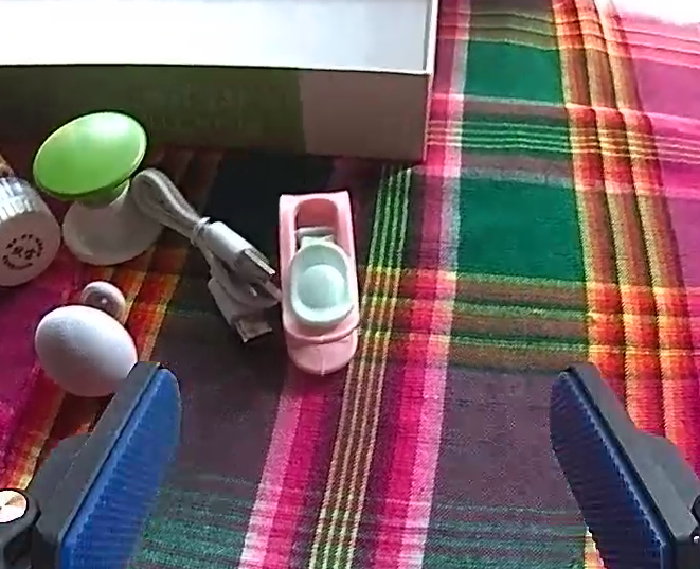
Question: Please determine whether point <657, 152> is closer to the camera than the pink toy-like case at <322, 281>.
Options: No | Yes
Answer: No

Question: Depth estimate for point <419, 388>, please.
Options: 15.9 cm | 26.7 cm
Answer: 15.9 cm

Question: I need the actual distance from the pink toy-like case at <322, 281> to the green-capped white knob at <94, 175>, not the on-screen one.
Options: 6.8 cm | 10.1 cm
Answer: 6.8 cm

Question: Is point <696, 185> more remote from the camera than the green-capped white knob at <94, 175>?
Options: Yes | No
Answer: Yes

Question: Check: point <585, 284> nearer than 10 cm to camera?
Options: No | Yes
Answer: No

